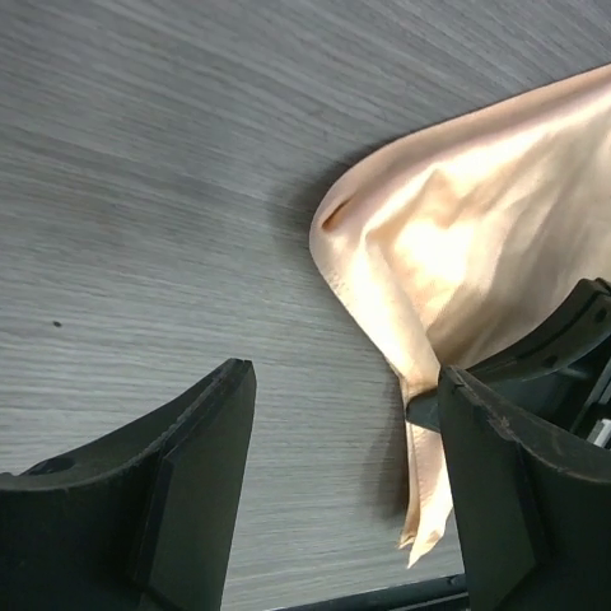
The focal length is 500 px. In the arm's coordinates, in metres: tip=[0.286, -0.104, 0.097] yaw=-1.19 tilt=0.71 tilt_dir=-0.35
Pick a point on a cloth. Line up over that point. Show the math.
Cloth: at (451, 241)
Going straight down, the gripper lands at: (247, 287)
Error right in the picture ≈ 0.113 m
Error up in the picture ≈ 0.008 m
Picture right, in the arm's axes = (cos(yaw), sin(yaw)) = (cos(-1.19), sin(-1.19)) = (0.372, -0.928)
Picture up, in the arm's axes = (-sin(yaw), cos(yaw)) = (0.928, 0.372)
Move = error right * picture right + error up * picture up = 0.113 * (0.372, -0.928) + 0.008 * (0.928, 0.372) = (0.049, -0.102) m
New position = tip + move = (0.286, -0.104) + (0.049, -0.102) = (0.335, -0.206) m
Length of the move = sqrt(0.049^2 + (-0.102)^2) = 0.113 m
Lined up already (within 0.02 m)? 0.113 >= 0.02, so no
